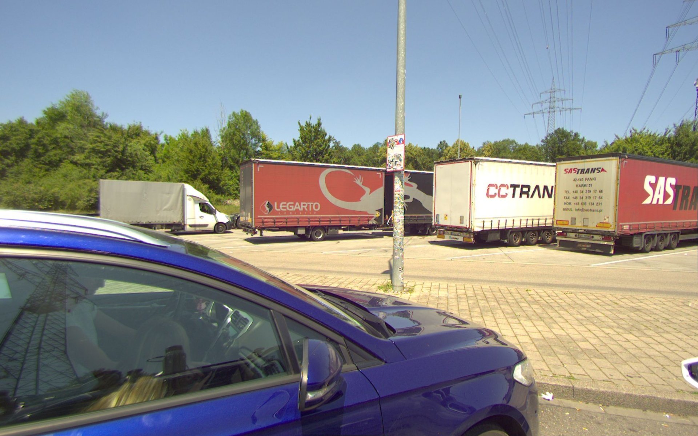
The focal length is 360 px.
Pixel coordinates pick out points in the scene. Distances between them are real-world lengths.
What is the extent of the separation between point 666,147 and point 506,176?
31.6 metres

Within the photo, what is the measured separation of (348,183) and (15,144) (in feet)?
129

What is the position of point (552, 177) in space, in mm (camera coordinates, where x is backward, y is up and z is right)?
(-15979, 1864, 8960)

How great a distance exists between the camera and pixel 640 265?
39.1 feet

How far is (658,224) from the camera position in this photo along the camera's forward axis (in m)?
16.4

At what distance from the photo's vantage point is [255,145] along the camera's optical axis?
4121 cm

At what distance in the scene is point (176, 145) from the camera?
41228 millimetres

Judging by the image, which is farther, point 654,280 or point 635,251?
point 635,251

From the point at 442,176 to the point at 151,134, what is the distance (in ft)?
132

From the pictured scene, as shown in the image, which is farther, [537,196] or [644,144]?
[644,144]

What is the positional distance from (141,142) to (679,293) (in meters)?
49.4

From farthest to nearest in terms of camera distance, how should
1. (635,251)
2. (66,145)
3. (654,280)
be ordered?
1. (66,145)
2. (635,251)
3. (654,280)

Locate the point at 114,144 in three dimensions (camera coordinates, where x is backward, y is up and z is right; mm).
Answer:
(-36080, 7402, -23899)

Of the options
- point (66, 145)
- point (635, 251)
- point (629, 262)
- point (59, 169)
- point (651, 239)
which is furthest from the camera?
point (66, 145)

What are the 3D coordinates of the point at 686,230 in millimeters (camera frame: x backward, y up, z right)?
(-18152, -486, 16973)

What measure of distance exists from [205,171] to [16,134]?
20.5 meters

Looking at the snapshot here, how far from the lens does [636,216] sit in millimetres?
15286

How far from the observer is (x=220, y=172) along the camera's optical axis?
38713 millimetres

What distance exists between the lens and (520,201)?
17.6m

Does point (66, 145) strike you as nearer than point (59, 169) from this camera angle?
No

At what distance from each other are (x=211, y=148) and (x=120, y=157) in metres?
9.03

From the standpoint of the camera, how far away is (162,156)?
142 ft

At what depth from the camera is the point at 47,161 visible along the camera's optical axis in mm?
38776
